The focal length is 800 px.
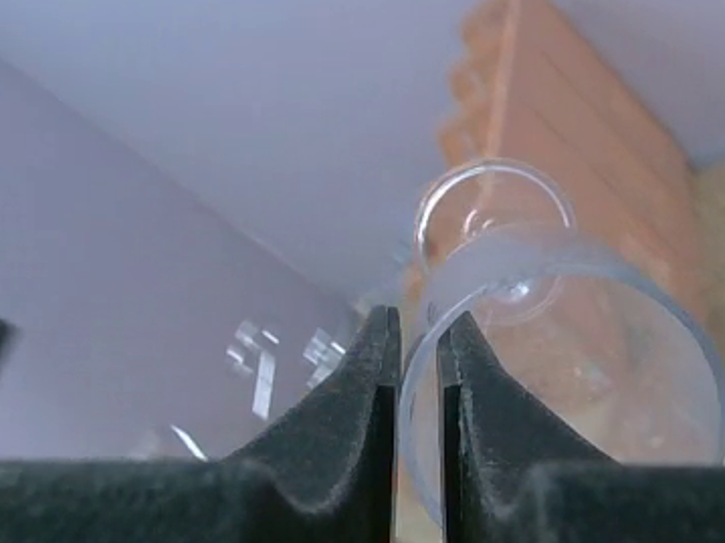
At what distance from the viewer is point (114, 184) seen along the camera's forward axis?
1.010m

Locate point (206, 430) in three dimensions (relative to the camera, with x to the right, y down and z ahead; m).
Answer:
(-0.187, 0.193, 0.990)

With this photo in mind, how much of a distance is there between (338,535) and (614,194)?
640 millimetres

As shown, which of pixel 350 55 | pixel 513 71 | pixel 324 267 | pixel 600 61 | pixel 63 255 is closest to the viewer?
pixel 513 71

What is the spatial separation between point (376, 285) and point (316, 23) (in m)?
0.440

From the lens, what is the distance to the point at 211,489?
0.036 metres

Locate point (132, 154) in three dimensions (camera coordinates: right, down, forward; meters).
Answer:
(-0.293, -0.151, 1.036)

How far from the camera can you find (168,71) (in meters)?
0.910

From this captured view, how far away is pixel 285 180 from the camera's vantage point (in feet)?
3.311

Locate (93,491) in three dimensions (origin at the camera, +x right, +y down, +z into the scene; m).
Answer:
(-0.012, 0.010, 0.036)

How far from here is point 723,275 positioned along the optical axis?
67.7 cm

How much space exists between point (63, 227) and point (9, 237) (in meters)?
0.063

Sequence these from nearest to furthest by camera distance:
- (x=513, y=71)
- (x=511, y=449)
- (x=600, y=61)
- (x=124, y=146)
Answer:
(x=511, y=449), (x=513, y=71), (x=600, y=61), (x=124, y=146)

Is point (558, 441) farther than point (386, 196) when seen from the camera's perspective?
No

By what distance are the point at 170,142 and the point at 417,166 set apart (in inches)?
12.46

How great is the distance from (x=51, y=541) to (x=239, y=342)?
1039mm

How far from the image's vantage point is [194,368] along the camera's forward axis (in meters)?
1.007

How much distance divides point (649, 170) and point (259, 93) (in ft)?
1.439

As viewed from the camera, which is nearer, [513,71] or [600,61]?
[513,71]

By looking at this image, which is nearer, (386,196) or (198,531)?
(198,531)

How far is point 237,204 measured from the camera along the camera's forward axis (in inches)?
42.29

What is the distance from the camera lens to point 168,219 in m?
1.048

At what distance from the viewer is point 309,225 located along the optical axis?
107.1cm
